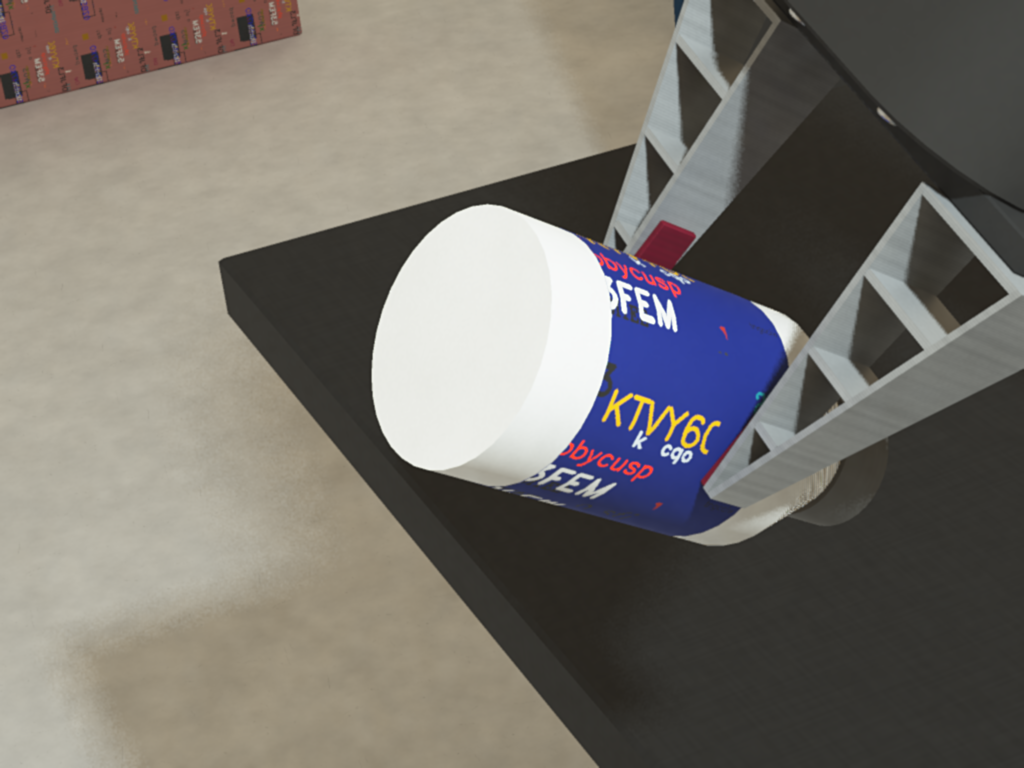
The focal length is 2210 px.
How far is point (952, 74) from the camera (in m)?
0.383
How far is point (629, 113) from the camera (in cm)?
329.0
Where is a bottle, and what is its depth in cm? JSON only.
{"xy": [589, 380], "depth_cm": 40.3}
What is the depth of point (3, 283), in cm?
298.8
